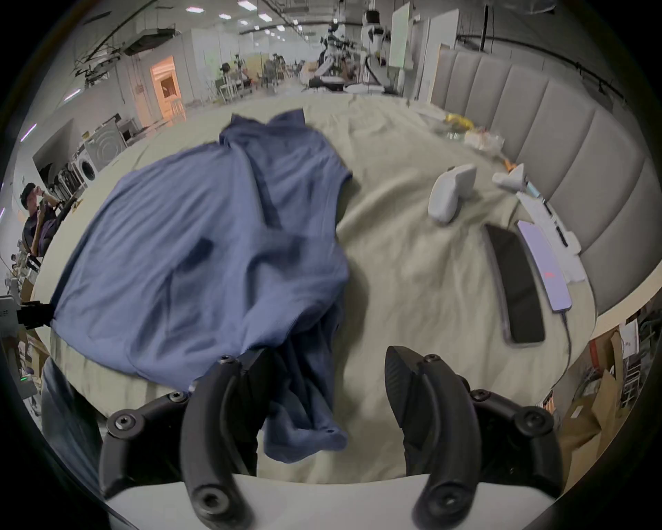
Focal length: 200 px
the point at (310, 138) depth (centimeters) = 32
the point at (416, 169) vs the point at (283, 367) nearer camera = point at (283, 367)
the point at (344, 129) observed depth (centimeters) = 36
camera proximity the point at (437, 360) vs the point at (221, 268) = point at (437, 360)
